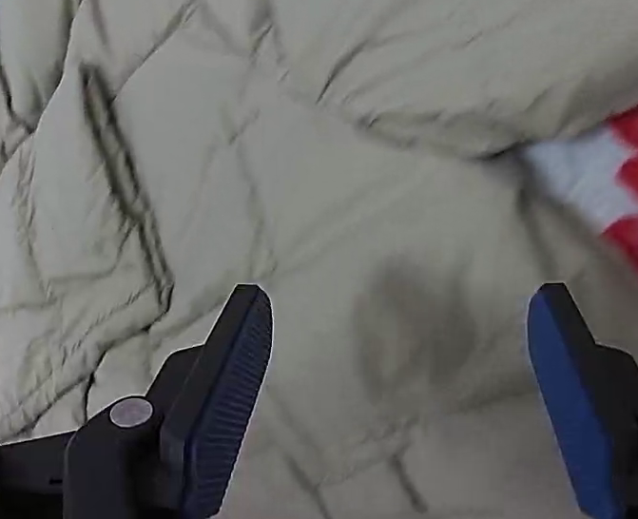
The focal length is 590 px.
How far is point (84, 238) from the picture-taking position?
0.945 ft

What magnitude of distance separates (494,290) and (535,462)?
0.052m

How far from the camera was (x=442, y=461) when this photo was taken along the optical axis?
0.557 feet

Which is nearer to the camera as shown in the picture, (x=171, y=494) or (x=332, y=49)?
(x=171, y=494)

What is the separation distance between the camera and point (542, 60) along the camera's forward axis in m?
0.139

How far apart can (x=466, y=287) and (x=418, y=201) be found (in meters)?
0.029

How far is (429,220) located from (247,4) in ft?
0.404

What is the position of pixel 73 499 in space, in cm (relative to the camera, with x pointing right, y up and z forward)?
(-3.2, -3.2, 6.6)

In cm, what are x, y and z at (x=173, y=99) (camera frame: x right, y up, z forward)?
(-6.6, 6.9, 24.9)

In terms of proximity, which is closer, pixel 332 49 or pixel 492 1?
pixel 492 1

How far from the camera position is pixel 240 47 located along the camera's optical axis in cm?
22.3

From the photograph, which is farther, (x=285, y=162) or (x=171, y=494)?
(x=285, y=162)

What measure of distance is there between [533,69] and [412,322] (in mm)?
81

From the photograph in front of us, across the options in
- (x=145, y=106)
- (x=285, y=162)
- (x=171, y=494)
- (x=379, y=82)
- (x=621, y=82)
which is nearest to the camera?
(x=171, y=494)

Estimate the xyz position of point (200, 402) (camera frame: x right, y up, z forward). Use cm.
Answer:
(-1.8, -2.2, 8.7)

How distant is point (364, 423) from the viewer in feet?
0.613

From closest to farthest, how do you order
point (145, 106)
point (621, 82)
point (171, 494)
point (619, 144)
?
point (171, 494), point (621, 82), point (619, 144), point (145, 106)

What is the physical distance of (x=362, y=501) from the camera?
189 mm

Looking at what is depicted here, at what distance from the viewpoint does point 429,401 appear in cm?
17.2

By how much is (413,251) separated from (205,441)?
10.2 centimetres

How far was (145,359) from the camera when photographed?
26.6 cm

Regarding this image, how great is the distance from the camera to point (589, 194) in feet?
0.531

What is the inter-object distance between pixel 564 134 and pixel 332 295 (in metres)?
0.089
